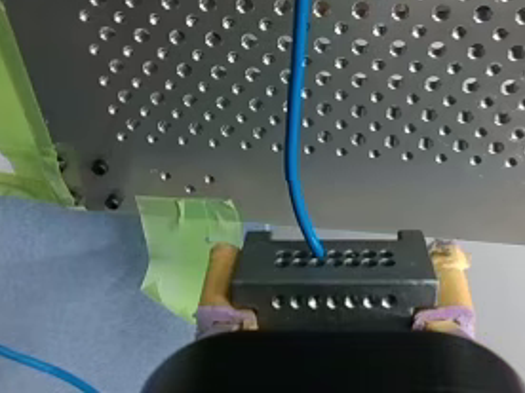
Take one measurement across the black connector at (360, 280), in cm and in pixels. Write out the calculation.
Physical span ≈ 3.9 cm
Edge pixels: (233, 280), (436, 280)
Apparent span = 436 - 233 = 203 px
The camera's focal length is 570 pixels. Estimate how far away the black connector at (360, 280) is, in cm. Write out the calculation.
Distance from the camera = focal length × physical span / apparent span = 570 × 3.9 / 203 = 11.0 cm
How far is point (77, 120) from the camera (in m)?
0.359
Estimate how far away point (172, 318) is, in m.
0.494
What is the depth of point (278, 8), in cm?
29.6
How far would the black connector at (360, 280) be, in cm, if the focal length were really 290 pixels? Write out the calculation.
Distance from the camera = focal length × physical span / apparent span = 290 × 3.9 / 203 = 5.6 cm
